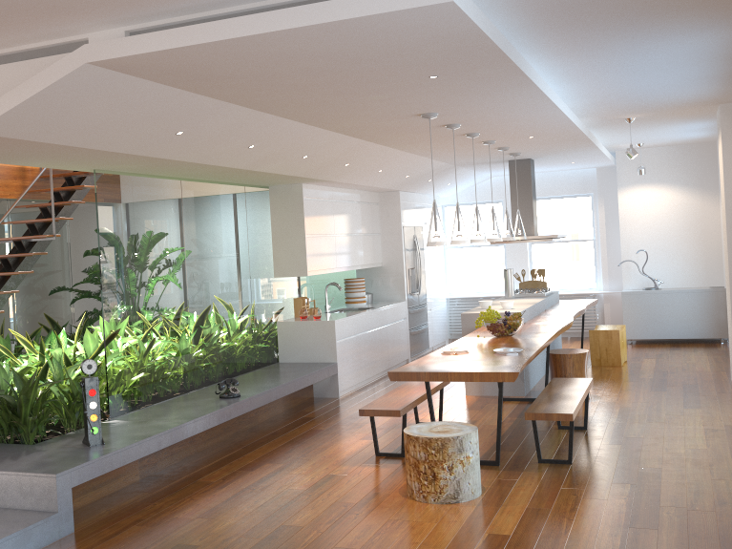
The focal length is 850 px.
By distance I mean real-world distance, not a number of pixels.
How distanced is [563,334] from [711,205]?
284cm

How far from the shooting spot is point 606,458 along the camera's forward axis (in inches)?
236

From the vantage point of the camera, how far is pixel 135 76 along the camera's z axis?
14.3 ft

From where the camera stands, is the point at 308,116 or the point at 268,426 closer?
the point at 308,116

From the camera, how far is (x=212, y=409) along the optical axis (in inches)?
259

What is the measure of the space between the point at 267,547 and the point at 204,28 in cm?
268

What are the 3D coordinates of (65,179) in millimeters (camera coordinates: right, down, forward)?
(-3171, -996, 8775)

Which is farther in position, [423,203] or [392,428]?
[423,203]

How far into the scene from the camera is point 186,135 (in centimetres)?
559

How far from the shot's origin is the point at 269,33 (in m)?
3.68

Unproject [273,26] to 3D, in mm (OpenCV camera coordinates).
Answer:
(-402, -1078, 3636)

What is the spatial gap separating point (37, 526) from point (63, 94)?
2.36 meters

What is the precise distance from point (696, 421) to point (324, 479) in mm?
3185

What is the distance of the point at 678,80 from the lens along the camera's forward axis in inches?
261

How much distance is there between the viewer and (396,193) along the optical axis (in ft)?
36.6

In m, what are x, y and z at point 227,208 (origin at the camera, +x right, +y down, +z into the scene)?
(-1.35, -0.64, 8.18)

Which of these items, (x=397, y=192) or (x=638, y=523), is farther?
(x=397, y=192)

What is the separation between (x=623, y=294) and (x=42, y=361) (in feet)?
26.1

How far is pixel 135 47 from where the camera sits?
3880 millimetres

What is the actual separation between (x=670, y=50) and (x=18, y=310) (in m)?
6.78

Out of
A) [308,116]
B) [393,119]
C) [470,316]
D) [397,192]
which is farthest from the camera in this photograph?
[397,192]

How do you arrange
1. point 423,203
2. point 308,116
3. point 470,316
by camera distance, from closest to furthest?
point 308,116
point 470,316
point 423,203

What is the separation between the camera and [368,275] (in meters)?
11.4
